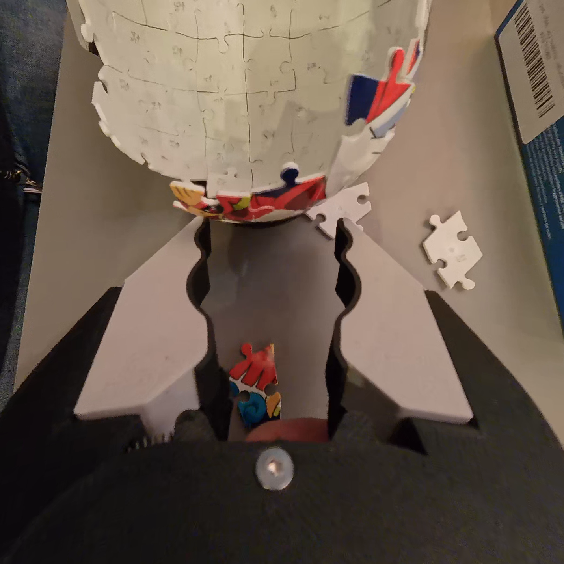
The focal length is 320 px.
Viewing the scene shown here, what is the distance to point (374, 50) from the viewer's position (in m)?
0.093

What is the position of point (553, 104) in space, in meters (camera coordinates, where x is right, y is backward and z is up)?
(0.136, -0.155, 0.092)

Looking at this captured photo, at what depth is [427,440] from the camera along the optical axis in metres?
0.062

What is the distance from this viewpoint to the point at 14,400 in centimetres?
6.4

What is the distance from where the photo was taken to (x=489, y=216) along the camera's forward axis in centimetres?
17.6

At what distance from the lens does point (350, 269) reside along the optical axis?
0.332 ft

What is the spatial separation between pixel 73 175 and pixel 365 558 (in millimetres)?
212

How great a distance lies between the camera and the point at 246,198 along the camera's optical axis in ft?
0.304

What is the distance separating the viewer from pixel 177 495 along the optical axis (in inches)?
1.96

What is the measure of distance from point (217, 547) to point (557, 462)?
0.057 metres

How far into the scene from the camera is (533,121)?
169 millimetres

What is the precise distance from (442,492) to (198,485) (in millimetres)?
36

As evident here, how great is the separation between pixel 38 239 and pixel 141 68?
4.74 inches

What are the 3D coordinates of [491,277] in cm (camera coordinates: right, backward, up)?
(10.9, -17.2, 0.5)

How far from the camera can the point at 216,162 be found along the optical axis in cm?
11.0

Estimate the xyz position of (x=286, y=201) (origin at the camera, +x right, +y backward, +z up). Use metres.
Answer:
(0.001, -0.095, 0.026)
